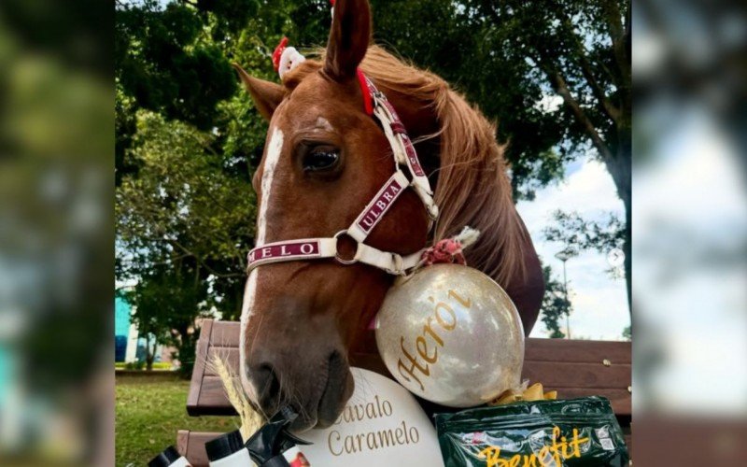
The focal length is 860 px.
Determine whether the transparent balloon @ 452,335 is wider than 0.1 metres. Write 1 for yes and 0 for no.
1
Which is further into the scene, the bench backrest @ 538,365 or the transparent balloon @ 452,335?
the bench backrest
